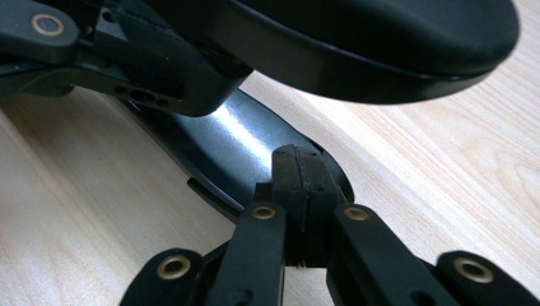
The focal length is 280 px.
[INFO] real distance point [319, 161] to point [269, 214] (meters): 0.03
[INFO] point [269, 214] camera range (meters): 0.07
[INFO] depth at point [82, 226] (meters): 0.11
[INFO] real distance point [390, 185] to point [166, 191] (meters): 0.11
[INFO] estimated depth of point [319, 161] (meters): 0.09
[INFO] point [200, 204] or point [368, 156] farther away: point [368, 156]
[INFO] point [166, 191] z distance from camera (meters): 0.12
